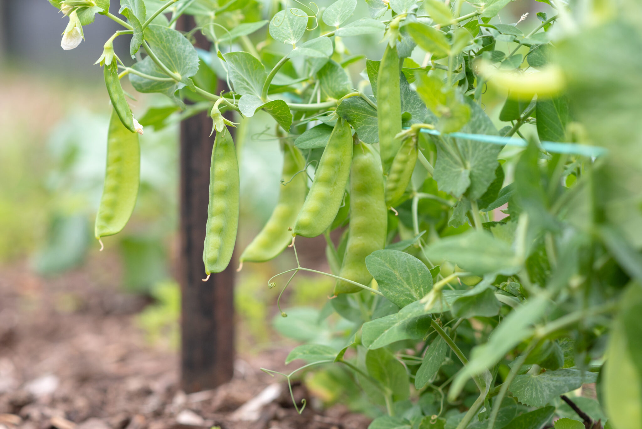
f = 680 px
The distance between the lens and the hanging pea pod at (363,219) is 15.5 in.
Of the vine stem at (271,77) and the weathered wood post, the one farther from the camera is the weathered wood post.
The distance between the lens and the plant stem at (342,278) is 15.3 in.
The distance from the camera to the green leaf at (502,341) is 10.1 in.
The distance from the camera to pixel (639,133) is 9.8 in.
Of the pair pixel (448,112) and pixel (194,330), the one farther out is pixel (194,330).
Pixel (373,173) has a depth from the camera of 15.3 in.
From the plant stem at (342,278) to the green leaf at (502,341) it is 5.7 in.
